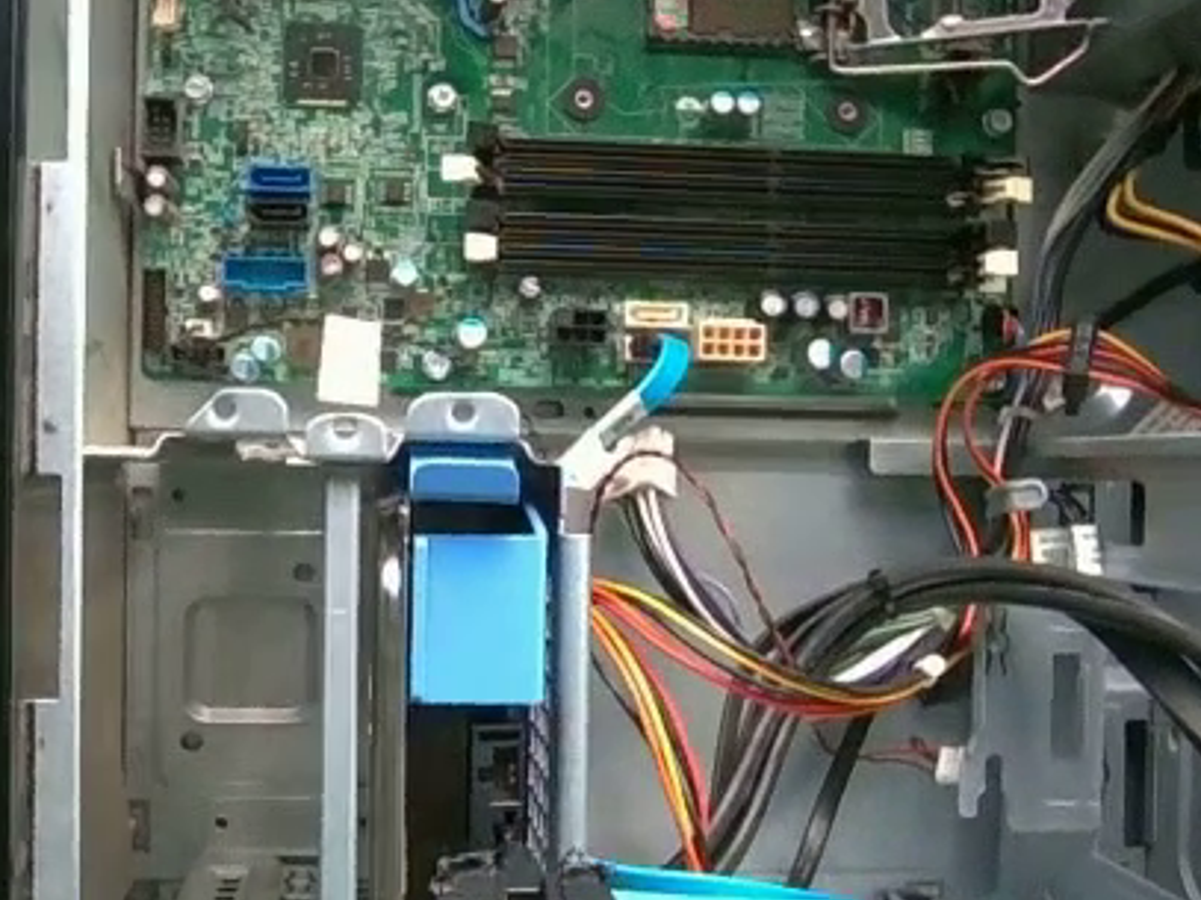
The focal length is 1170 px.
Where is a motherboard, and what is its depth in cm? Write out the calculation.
Location: (553, 63)
Endpoints: (143, 79), (1019, 79)
Span in pixels = 1019 - 143 = 876 px
Real span ~ 24.3 cm
Distance from the camera = focal length * real span / span in pixels = 1170 * 24.3 / 876 = 32.5 cm
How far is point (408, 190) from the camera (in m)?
0.317
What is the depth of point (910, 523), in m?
0.342
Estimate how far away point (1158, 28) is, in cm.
29.1
